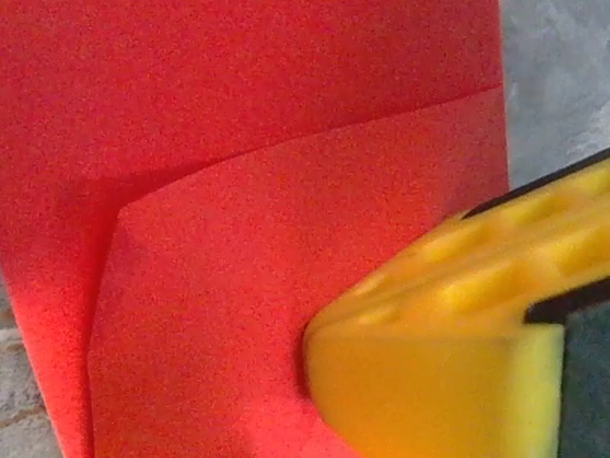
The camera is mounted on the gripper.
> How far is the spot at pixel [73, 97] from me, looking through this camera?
I'd estimate 2.6 in.
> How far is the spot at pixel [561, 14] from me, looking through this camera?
I'd estimate 5.2 in.
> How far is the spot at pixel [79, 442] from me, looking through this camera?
I'd estimate 2.8 in.
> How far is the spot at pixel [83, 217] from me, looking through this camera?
I'd estimate 2.7 in.
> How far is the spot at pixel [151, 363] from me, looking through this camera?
I'd estimate 3.0 in.
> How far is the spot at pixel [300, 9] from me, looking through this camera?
I'd estimate 3.4 in.
